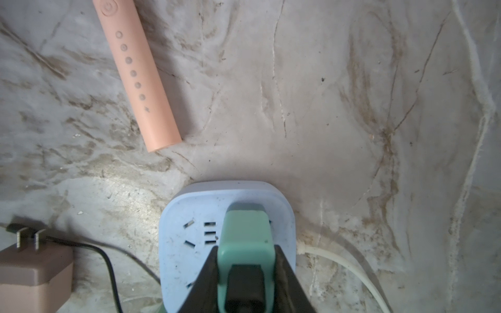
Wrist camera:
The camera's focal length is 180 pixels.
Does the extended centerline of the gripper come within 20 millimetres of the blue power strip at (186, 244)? No
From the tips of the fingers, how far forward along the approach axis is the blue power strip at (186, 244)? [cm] 2.0 centimetres
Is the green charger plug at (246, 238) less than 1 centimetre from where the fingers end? No
